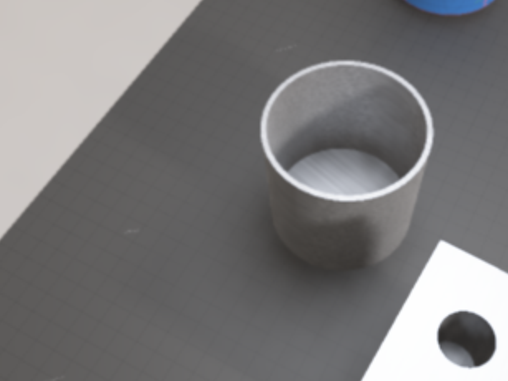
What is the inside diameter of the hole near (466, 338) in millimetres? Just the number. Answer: 19
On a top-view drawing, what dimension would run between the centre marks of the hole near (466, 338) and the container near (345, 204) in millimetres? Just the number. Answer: 92
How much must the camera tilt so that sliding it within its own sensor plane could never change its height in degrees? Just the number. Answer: 32
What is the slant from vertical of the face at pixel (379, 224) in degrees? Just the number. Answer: 0
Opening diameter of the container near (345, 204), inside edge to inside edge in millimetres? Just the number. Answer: 61
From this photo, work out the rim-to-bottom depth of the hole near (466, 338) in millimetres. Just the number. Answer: 32
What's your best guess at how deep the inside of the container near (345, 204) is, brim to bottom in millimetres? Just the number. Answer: 59
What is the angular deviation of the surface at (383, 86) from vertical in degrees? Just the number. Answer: 0
